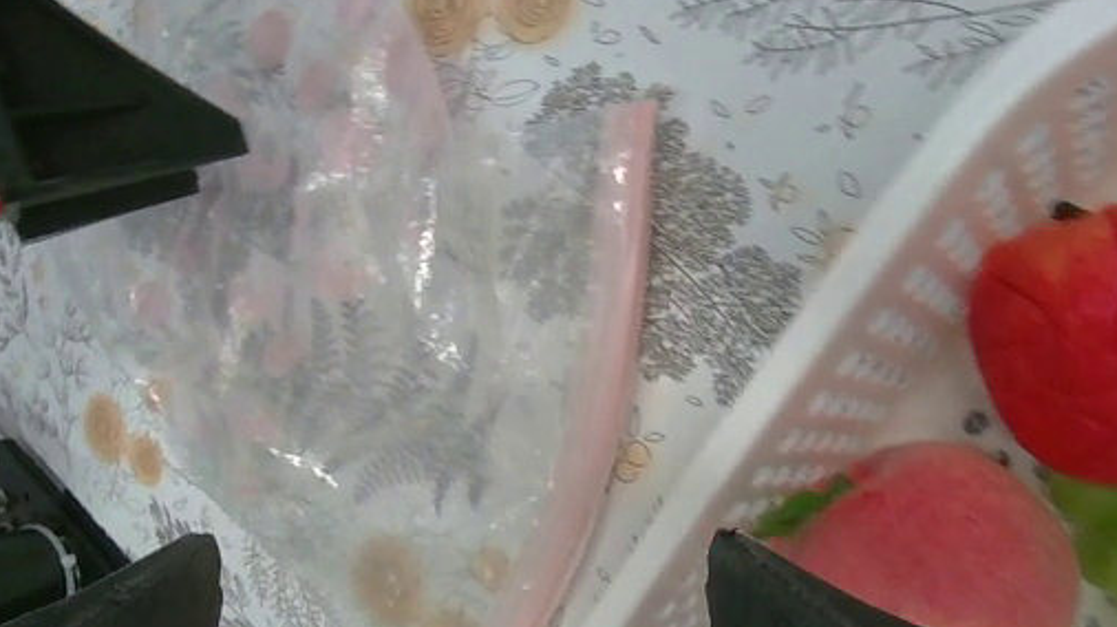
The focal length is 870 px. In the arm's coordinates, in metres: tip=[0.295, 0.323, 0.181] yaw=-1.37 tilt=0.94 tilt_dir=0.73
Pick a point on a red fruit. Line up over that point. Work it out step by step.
Red fruit: pixel (1076, 296)
Going straight down, the gripper lands at: (758, 457)
Offset right in the image ≈ 0.084 m
Offset up in the image ≈ 0.046 m
Image right, in the arm's axes = (cos(yaw), sin(yaw)) = (cos(-1.37), sin(-1.37)) = (0.199, -0.980)
Image up, in the arm's axes = (-sin(yaw), cos(yaw)) = (0.980, 0.199)
Move = offset right * image right + offset up * image up = 0.084 * (0.199, -0.980) + 0.046 * (0.980, 0.199) = (0.062, -0.073) m
Target = tip + move = (0.295, 0.323) + (0.062, -0.073) = (0.357, 0.250) m
Length of the move = sqrt(0.062^2 + (-0.073)^2) = 0.096 m
Lined up to begin with (within 0.02 m)? 0.096 >= 0.02, so no
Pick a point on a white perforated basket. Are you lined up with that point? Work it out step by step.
White perforated basket: pixel (1071, 115)
Going straight down, the gripper lands at: (758, 457)
Offset right in the image ≈ 0.081 m
Offset up in the image ≈ 0.082 m
Image right, in the arm's axes = (cos(yaw), sin(yaw)) = (cos(-1.37), sin(-1.37)) = (0.199, -0.980)
Image up, in the arm's axes = (-sin(yaw), cos(yaw)) = (0.980, 0.199)
Move = offset right * image right + offset up * image up = 0.081 * (0.199, -0.980) + 0.082 * (0.980, 0.199) = (0.096, -0.063) m
Target = tip + move = (0.295, 0.323) + (0.096, -0.063) = (0.391, 0.260) m
Length of the move = sqrt(0.096^2 + (-0.063)^2) = 0.115 m
Lined up (within 0.02 m)? 0.115 >= 0.02, so no
